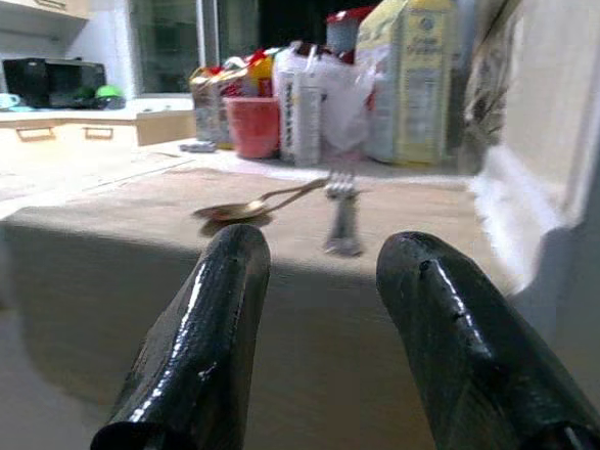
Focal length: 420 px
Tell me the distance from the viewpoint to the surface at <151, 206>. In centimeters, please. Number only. 32.8
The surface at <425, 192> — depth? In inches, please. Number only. 14.7
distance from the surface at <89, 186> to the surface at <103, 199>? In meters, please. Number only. 0.065
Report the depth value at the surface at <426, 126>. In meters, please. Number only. 0.514
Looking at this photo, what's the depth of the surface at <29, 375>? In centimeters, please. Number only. 36.8
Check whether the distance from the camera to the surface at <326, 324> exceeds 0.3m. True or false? False.
